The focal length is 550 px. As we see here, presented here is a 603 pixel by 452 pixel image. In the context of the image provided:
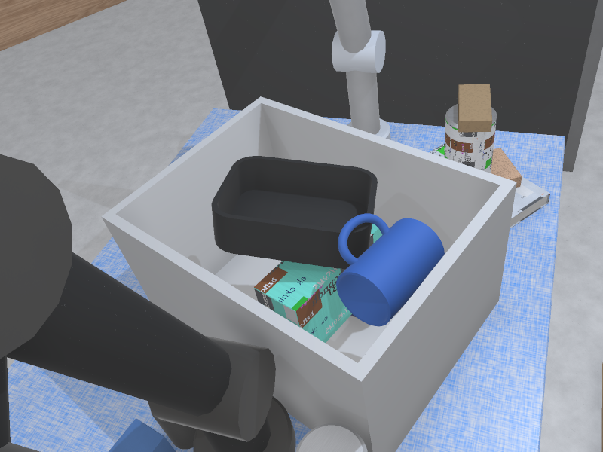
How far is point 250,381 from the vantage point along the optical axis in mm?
533

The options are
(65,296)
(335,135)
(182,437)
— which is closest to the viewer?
(65,296)

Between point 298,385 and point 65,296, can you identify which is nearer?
point 65,296

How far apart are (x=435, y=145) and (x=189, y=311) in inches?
22.65

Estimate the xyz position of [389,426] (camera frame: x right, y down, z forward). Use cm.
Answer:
(9.4, 21.4, 59.0)

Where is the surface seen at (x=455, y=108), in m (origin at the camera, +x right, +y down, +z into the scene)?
(0.235, -0.179, 0.841)

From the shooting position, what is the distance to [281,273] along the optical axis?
64.8 cm

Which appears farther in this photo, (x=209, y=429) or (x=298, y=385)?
(x=298, y=385)

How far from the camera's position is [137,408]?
74.3 cm

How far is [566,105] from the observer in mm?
1036

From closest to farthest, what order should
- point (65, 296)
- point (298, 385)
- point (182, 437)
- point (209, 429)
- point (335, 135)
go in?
point (65, 296) < point (209, 429) < point (298, 385) < point (182, 437) < point (335, 135)

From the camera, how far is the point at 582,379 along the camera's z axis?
4.603 ft

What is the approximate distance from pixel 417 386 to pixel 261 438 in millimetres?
185

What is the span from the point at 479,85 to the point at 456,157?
0.113m

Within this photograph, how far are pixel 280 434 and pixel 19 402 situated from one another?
15.60 inches

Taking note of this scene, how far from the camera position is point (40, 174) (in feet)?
0.850

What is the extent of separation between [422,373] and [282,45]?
2.600ft

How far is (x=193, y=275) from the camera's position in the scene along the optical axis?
1.961ft

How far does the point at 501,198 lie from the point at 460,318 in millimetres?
149

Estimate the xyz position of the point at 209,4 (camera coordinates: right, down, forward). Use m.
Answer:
(-0.193, -0.463, 1.155)

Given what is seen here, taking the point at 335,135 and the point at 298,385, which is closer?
the point at 298,385

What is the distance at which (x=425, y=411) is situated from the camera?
677mm

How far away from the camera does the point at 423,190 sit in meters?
0.709
